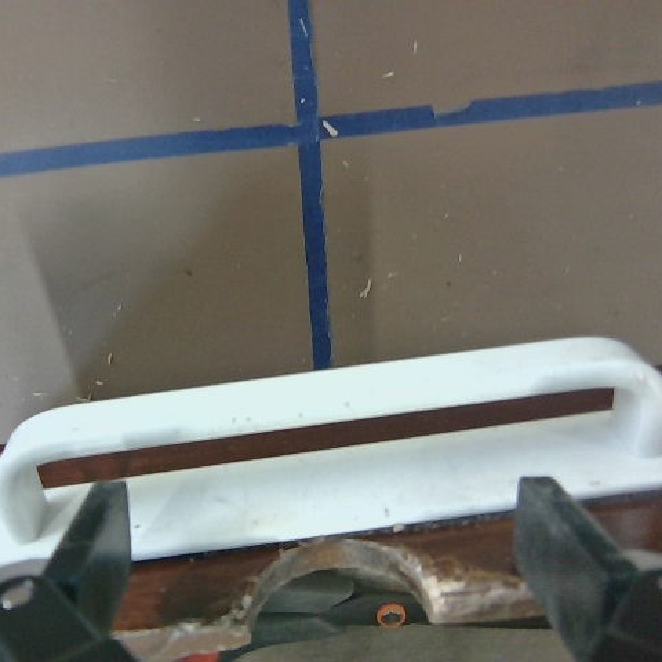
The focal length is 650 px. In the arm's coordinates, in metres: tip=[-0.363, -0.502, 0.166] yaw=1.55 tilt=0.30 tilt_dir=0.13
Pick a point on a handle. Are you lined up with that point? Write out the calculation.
Handle: at (574, 364)
Where the gripper would land: (313, 427)
Offset right in the picture ≈ 0.075 m
Offset up in the picture ≈ 0.014 m
Picture right, in the arm's axes = (cos(yaw), sin(yaw)) = (cos(1.55), sin(1.55)) = (0.021, 1.000)
Picture up, in the arm's axes = (-sin(yaw), cos(yaw)) = (-1.000, 0.021)
Move = offset right × picture right + offset up × picture up = 0.075 × (0.021, 1.000) + 0.014 × (-1.000, 0.021) = (-0.012, 0.075) m
Target = tip + move = (-0.363, -0.502) + (-0.012, 0.075) = (-0.375, -0.427) m
Length of the move = √((-0.012)² + 0.075²) = 0.076 m
Lined up (within 0.02 m)? 0.076 ≥ 0.02, so no
